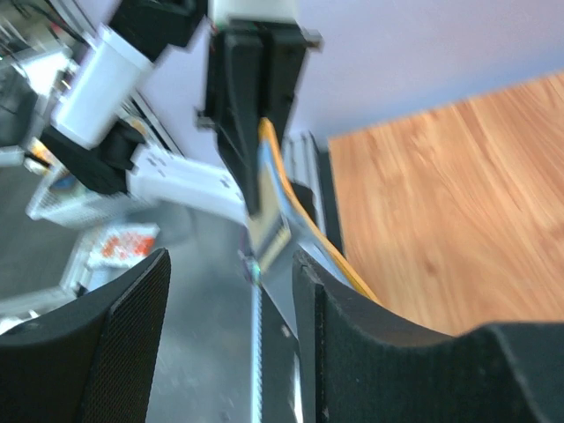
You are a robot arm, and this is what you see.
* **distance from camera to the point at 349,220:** 65.3cm
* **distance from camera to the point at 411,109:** 79.1cm
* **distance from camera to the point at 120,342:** 8.4cm
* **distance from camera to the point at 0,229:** 286.1cm
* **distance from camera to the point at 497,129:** 66.9cm
